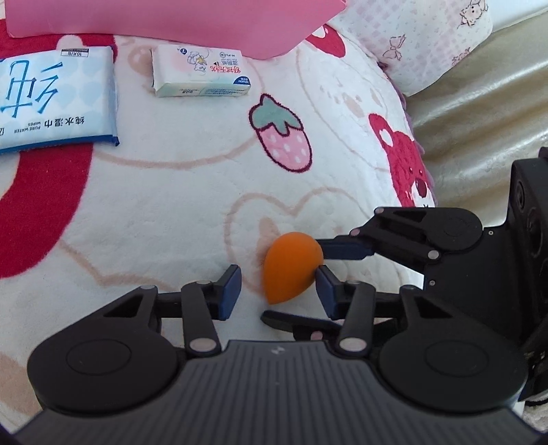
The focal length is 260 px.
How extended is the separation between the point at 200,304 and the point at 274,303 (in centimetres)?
9.4

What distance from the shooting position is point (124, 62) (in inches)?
5.79

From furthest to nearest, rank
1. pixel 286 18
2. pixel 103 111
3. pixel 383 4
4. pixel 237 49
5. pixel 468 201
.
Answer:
pixel 468 201
pixel 383 4
pixel 237 49
pixel 286 18
pixel 103 111

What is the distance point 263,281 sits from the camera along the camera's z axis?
0.17 m

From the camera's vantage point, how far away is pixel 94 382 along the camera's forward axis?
0.04 m

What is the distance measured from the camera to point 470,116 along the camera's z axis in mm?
603

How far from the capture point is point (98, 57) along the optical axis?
0.12 metres

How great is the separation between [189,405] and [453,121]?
36.27 inches

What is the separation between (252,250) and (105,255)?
9.8cm

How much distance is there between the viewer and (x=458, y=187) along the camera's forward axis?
0.61 metres

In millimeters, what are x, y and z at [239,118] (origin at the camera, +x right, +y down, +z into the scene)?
(-30, -78, 202)

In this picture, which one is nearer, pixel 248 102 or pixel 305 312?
pixel 305 312

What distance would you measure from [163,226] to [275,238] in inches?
3.27

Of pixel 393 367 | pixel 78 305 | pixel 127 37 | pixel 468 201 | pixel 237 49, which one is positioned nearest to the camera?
pixel 393 367

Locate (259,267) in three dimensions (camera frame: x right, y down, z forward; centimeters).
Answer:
(-1.2, 3.9, 17.6)

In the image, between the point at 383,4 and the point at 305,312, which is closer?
the point at 305,312

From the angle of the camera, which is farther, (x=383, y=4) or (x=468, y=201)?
(x=468, y=201)

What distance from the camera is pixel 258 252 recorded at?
0.18 metres

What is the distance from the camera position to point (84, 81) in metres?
0.11

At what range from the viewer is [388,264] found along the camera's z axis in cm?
27.4

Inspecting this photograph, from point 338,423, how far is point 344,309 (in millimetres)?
67

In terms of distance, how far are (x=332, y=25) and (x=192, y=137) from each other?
0.39 metres

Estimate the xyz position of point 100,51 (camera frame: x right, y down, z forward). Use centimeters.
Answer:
(-12.3, -11.3, 12.0)
